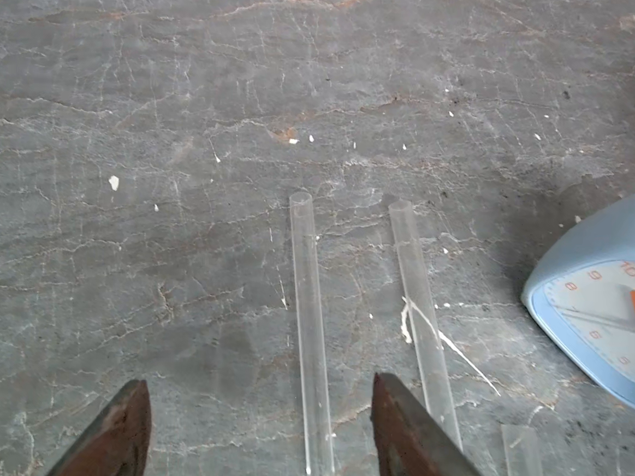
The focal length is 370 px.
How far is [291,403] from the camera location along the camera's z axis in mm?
211

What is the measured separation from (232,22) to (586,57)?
34.0 centimetres

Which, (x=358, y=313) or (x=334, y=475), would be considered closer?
(x=334, y=475)

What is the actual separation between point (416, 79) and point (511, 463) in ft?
0.847

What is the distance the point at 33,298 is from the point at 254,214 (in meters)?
0.139

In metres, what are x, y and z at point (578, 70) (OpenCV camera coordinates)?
(0.240, -0.149, 0.370)

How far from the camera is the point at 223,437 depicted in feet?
0.644

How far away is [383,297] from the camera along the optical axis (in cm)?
24.4

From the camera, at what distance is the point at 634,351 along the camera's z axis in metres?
0.228

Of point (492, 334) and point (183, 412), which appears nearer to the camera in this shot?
point (183, 412)

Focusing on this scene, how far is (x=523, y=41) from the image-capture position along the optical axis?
37.1cm

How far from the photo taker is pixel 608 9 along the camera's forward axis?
0.419 m

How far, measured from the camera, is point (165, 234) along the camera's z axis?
0.224 metres

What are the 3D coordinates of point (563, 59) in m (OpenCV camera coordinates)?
(0.230, -0.160, 0.371)

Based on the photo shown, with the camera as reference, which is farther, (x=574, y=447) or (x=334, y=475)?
(x=574, y=447)

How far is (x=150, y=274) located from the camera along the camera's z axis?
21.4 centimetres

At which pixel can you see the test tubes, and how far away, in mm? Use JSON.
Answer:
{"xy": [311, 335], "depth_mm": 223}

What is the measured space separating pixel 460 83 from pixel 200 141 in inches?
9.04
